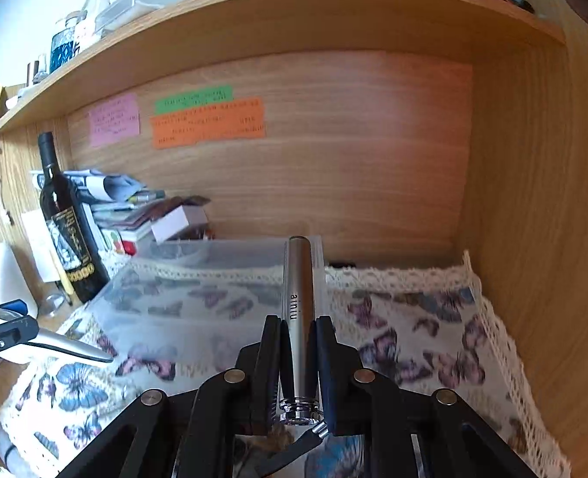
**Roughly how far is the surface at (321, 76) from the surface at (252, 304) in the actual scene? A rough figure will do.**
33 centimeters

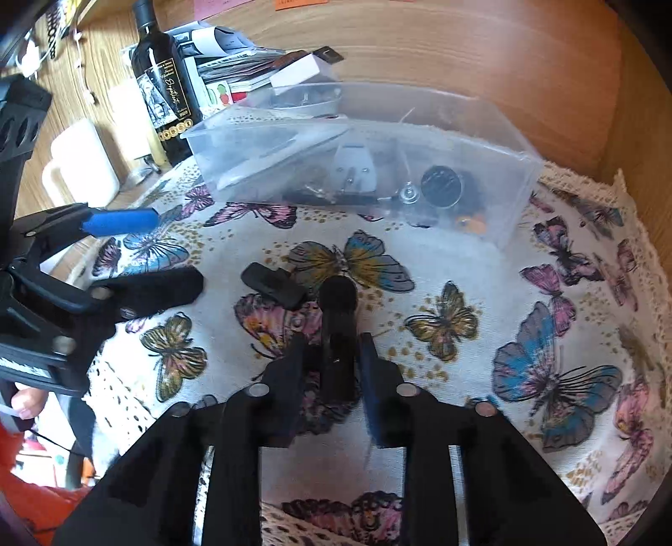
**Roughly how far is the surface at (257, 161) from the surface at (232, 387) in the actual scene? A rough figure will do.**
15 centimeters

